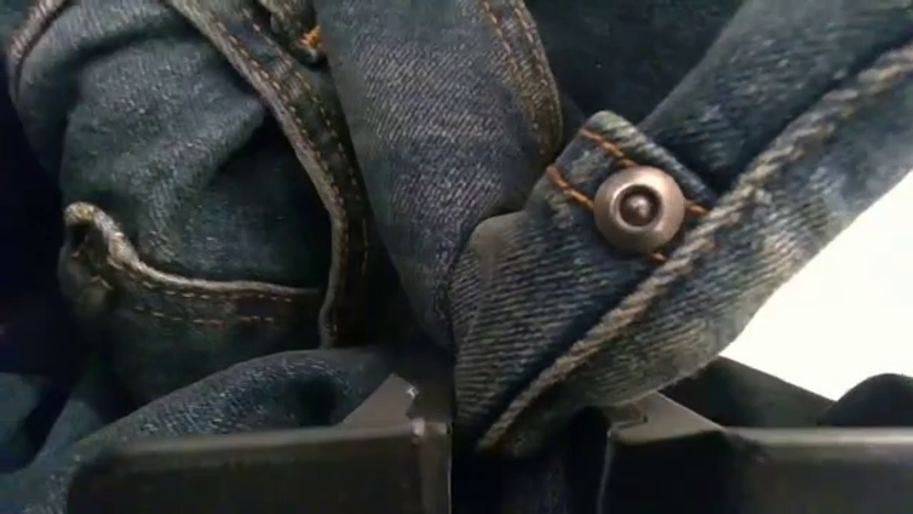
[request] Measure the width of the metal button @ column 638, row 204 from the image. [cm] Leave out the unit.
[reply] 1.2
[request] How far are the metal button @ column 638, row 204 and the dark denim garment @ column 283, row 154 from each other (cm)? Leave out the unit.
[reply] 11.1
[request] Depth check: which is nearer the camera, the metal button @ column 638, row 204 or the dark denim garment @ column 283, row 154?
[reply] metal button
